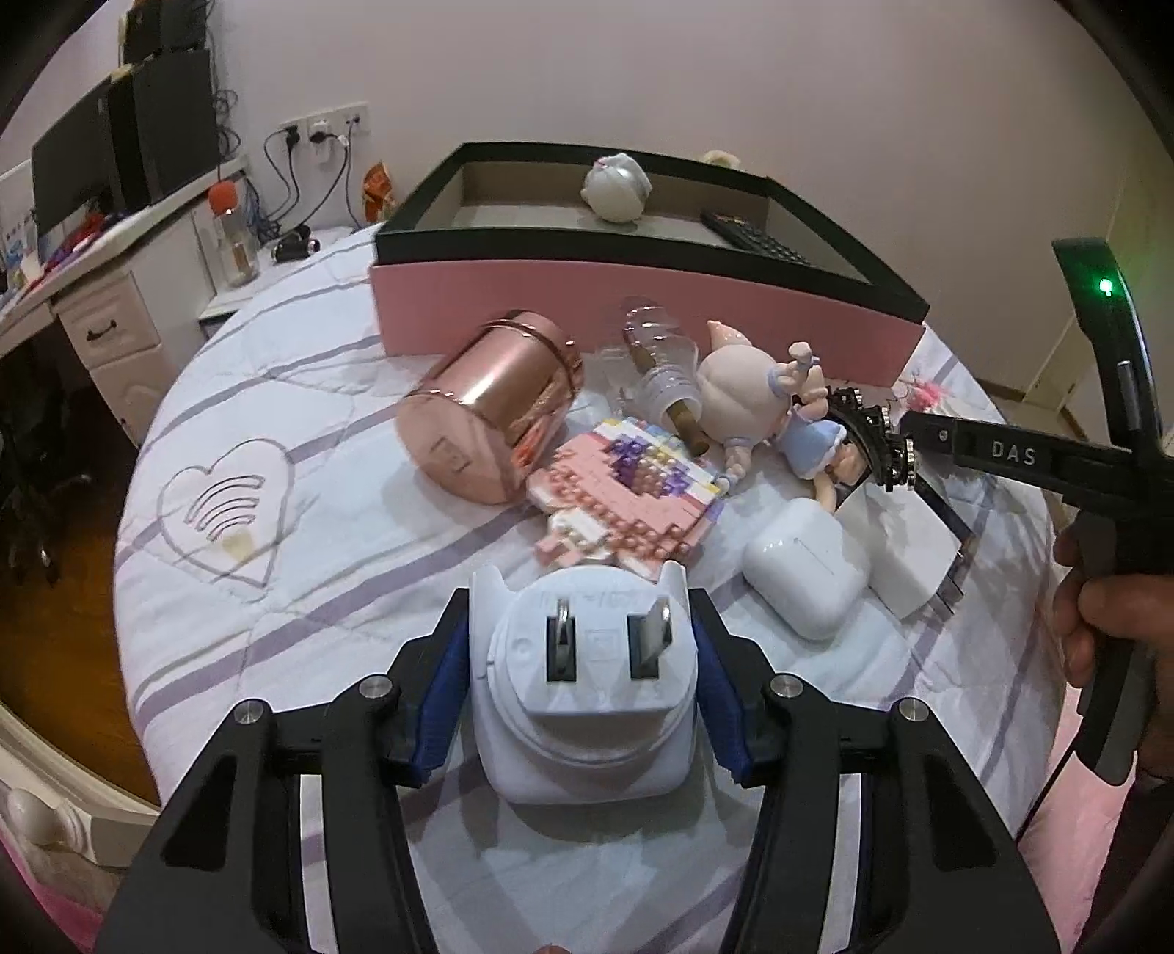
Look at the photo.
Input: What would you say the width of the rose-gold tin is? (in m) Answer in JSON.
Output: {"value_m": 0.042}
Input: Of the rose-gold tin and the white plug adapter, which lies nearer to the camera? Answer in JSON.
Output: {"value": "white plug adapter"}
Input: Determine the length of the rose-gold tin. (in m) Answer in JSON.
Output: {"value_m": 0.066}
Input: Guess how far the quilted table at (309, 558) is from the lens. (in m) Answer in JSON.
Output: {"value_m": 0.124}
